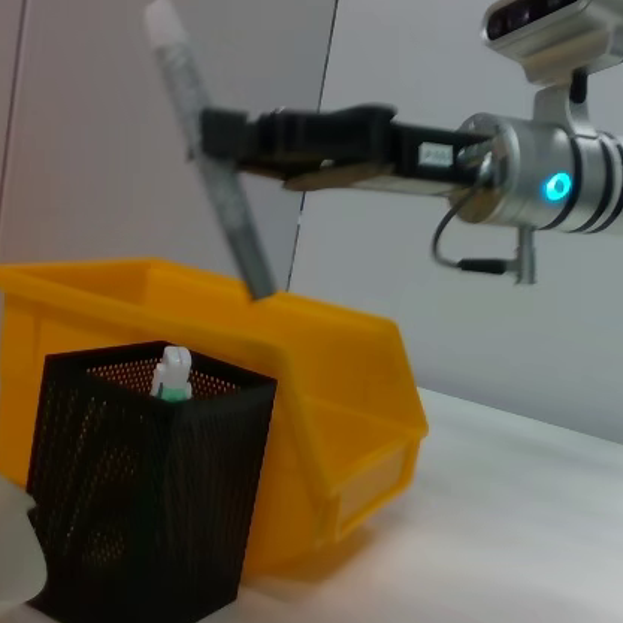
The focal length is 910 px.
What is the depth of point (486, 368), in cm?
91.3
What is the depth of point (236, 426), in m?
0.397
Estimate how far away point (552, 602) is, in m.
0.501
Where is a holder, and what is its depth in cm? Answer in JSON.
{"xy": [141, 508], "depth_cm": 36.7}
